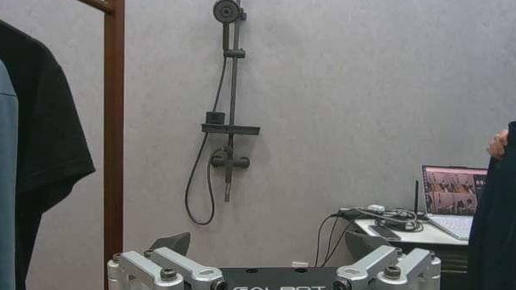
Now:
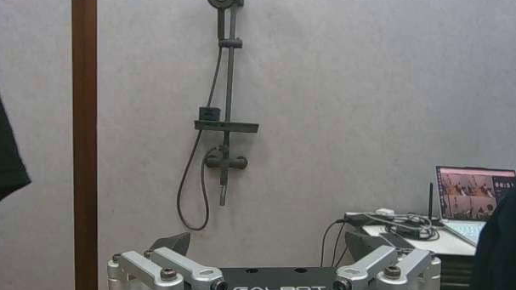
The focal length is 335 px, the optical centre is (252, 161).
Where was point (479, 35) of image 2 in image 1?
[461, 45]
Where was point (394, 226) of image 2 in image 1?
[383, 220]
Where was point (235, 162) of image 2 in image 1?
[239, 162]
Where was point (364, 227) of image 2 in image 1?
[356, 221]
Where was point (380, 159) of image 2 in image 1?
[372, 159]
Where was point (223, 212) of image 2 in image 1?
[228, 208]
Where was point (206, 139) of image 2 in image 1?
[212, 140]
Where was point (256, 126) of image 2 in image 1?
[257, 129]
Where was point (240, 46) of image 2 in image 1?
[243, 56]
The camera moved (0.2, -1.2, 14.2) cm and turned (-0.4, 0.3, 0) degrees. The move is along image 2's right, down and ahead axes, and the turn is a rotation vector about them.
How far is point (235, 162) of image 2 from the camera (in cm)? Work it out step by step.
In image 1: (239, 162)
Lens distortion: small
Corrected for the turn = (239, 162) rotated by (0.4, -0.3, 0) degrees = (237, 160)
Parallax in x = 237 - 235 = 2 px, too small to triangulate
Depth: about 154.9 cm
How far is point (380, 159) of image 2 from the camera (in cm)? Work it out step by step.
In image 1: (372, 159)
Lens distortion: small
Corrected for the turn = (372, 159) rotated by (0.4, -0.3, 0) degrees = (370, 157)
Parallax in x = 370 - 380 = -10 px
Pixels from centre = 370 - 252 = 118 px
Depth = (focal length * move right - pixels from centre * move ahead) / parallax = (335 * 0.2 - 118 * 14.2) / (-10) = (67 - 1675.6) / (-10) = -1608.6 / (-10) = 160.9 cm
